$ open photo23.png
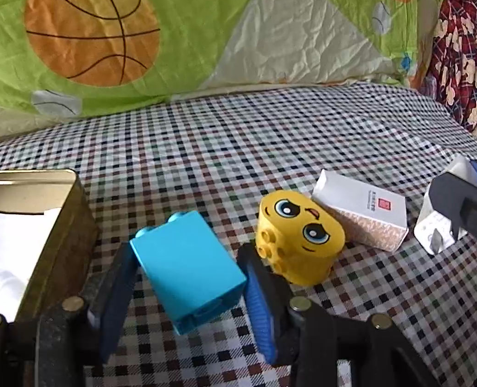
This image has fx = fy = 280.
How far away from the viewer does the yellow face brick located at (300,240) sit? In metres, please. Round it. approximately 0.16 m
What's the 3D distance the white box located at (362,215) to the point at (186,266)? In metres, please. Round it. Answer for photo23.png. approximately 0.14 m
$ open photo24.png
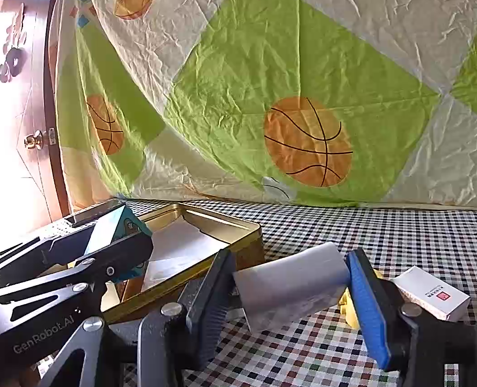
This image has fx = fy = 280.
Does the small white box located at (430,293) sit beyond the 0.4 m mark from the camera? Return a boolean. false
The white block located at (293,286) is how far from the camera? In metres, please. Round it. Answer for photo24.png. approximately 0.10 m
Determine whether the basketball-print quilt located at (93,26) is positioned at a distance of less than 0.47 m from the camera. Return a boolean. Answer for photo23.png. true
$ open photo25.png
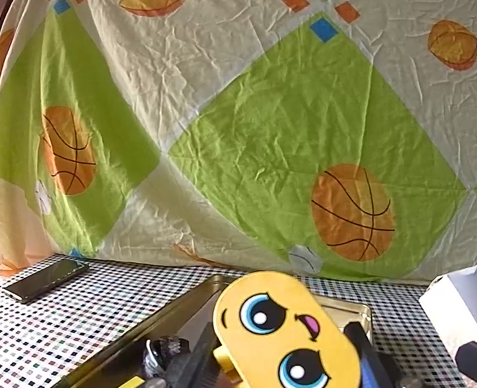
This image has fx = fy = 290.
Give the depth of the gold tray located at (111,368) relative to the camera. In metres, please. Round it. approximately 0.19 m
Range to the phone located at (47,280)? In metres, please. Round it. approximately 0.38 m
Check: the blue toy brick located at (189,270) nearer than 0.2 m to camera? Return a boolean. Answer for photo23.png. true
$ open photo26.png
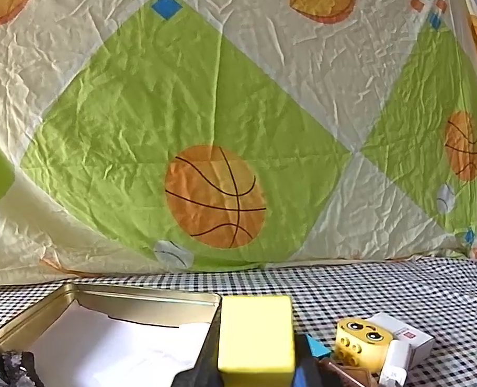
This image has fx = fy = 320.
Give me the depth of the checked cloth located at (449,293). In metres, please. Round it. approximately 0.42 m
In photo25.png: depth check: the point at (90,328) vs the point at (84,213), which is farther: the point at (84,213)
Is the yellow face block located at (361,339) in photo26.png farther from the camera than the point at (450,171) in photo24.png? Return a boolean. false
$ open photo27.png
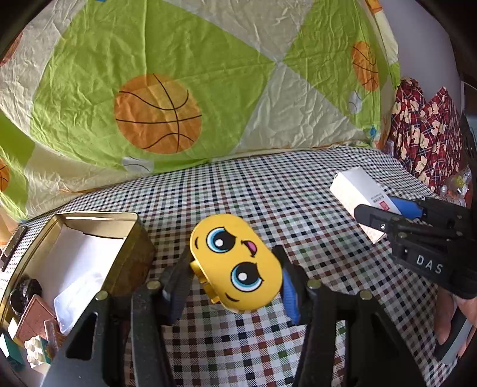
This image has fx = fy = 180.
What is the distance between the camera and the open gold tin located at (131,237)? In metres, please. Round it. approximately 0.15 m
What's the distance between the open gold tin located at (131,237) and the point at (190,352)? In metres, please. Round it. approximately 0.12 m
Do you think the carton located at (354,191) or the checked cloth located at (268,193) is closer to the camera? the carton
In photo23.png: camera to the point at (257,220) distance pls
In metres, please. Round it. approximately 0.22 m
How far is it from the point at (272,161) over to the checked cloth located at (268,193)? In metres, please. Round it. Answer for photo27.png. approximately 0.12 m
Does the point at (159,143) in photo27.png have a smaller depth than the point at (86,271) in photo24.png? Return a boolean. false
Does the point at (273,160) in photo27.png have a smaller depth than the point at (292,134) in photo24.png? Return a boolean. true
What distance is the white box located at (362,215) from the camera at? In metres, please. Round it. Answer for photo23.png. approximately 0.19 m
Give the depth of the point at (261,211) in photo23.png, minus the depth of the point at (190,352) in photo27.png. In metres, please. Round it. 0.07 m
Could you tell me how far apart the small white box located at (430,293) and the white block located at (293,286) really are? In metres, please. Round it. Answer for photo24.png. approximately 0.18 m
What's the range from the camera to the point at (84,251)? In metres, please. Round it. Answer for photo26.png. approximately 0.47 m
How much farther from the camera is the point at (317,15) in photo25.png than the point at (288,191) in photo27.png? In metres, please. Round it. 0.14 m
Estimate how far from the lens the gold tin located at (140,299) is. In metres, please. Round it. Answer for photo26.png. approximately 0.33 m
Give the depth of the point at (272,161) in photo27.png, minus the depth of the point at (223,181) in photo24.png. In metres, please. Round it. -0.21 m
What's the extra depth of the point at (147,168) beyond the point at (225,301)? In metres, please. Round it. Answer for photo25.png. approximately 0.38 m
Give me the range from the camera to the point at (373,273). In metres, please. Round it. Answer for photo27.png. approximately 0.14 m
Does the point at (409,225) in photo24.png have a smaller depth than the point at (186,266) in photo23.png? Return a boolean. false
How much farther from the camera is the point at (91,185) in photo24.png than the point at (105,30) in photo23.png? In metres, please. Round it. 0.53 m
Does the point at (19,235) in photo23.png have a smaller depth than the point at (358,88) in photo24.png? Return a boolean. true
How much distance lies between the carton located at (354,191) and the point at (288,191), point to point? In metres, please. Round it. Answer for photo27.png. approximately 0.14 m
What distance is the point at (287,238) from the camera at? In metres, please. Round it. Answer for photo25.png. approximately 0.47 m
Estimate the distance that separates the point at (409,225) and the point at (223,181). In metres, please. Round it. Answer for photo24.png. approximately 0.37 m
